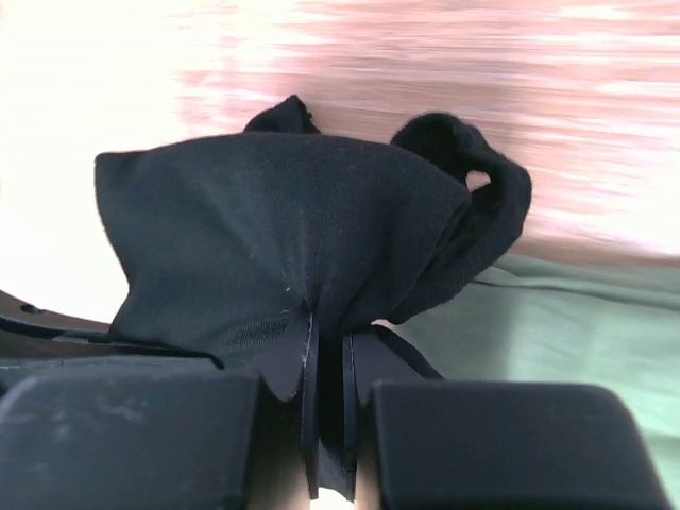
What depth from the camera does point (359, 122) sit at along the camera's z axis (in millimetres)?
243

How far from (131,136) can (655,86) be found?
0.35m

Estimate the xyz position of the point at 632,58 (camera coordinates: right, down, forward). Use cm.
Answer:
(12.4, -8.3, 17.6)

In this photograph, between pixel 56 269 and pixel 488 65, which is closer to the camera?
pixel 488 65

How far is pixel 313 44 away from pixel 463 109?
0.315ft

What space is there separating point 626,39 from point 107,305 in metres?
0.48

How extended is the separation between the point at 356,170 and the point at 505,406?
8.9 cm

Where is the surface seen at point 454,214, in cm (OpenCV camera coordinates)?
(3.1, -1.1, 11.6)

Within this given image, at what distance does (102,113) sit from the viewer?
1.143 ft

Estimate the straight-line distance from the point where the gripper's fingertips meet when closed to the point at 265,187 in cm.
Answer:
4.9

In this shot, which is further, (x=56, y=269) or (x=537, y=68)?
(x=56, y=269)

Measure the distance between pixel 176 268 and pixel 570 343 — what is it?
0.20 metres

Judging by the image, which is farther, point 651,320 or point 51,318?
point 651,320

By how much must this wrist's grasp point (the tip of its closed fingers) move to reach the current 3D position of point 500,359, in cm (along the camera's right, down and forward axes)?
(9.5, 4.3, 8.9)

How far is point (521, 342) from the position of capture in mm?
234

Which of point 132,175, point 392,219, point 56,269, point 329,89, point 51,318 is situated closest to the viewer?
point 392,219

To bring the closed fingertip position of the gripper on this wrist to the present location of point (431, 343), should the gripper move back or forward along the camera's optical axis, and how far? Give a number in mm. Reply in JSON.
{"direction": "forward", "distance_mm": 96}

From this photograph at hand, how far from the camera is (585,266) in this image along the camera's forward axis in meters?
0.21

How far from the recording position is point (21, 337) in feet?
0.52

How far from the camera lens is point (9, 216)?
48.6 cm

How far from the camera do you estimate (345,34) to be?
23.0cm

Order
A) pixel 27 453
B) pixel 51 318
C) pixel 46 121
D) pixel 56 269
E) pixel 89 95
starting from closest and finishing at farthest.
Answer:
pixel 27 453, pixel 51 318, pixel 89 95, pixel 46 121, pixel 56 269

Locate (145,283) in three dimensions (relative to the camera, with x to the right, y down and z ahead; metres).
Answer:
(-0.077, 0.011, 0.162)

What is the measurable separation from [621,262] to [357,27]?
0.18m

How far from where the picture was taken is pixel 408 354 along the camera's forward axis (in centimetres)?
9.2

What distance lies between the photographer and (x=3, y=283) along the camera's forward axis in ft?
1.81

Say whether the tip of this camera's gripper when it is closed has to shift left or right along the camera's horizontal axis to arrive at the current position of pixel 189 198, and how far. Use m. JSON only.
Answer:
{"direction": "left", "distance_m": 0.050}
